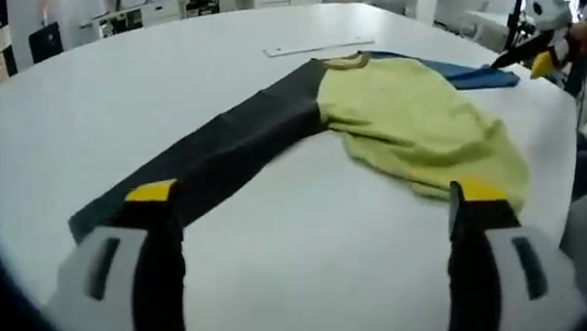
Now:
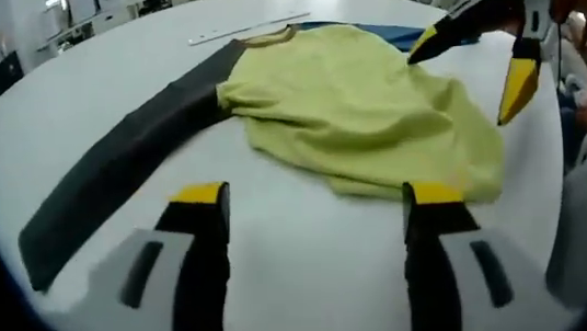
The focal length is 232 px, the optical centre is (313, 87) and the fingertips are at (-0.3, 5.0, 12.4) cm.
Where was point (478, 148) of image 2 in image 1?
[511, 173]
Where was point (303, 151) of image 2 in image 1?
[396, 163]
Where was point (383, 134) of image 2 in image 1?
[451, 155]
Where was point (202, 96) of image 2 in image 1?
[304, 110]
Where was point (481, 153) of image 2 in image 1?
[513, 177]
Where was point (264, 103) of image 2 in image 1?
[361, 122]
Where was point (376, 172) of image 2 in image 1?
[445, 182]
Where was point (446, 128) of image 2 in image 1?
[491, 155]
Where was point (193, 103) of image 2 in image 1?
[297, 115]
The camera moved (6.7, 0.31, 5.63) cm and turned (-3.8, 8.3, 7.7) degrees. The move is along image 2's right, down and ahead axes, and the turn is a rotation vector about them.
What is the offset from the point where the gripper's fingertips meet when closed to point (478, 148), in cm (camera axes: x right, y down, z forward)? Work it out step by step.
Match in image 1: (511, 173)
Lens distortion: too large to triangulate
Depth by eye ≈ 16.2 cm
Right of the camera ≈ 14.6 cm
Down from the camera ≈ 5.4 cm
Offset = (right, down, depth) - fingertips = (14.6, 5.4, 16.2) - (-0.3, 5.0, 12.4) = (14.9, 0.4, 3.8) cm
Would the fingertips close on that exact spot? no
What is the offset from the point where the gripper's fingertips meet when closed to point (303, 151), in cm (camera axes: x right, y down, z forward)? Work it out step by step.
Match in image 1: (396, 163)
Lens distortion: too large to triangulate
Depth by eye ≈ 17.7 cm
Right of the camera = (x - centre x) · depth / focal length = (303 - 313) · 17.7 / 232 = -0.8 cm
Down from the camera = (y - centre y) · depth / focal length = (151 - 87) · 17.7 / 232 = 4.9 cm
Offset = (right, down, depth) - fingertips = (-0.8, 4.9, 17.7) - (-0.3, 5.0, 12.4) = (-0.5, -0.1, 5.3) cm
Would the fingertips close on that exact spot? no
